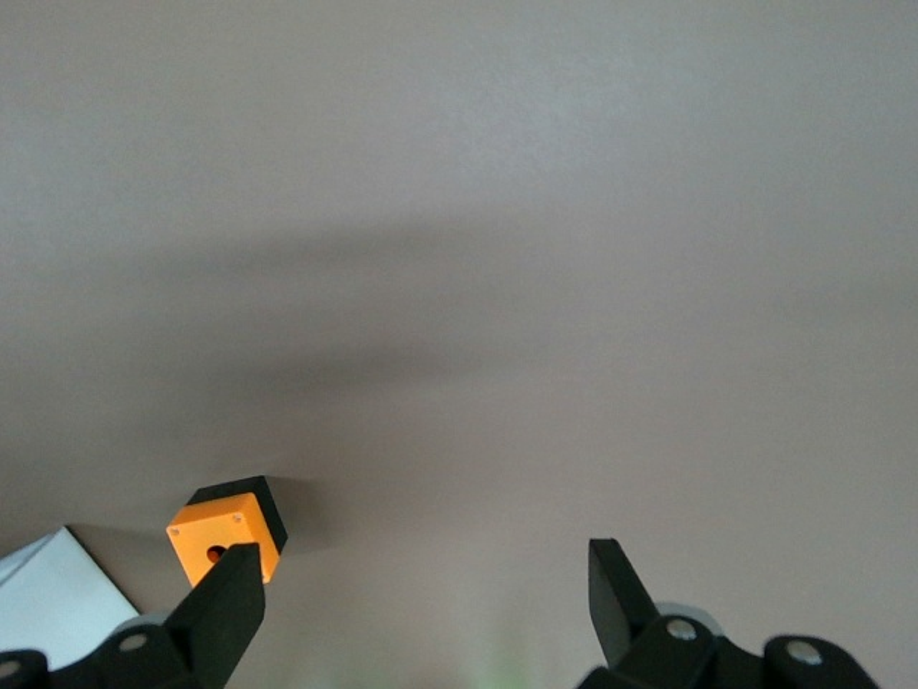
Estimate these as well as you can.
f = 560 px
To grab the orange button @ (208, 527), do I steer left or right?
left
Advance the TCP 18cm along its approach direction: would it remain short of the orange button @ (208, 527)? Yes or no?
yes
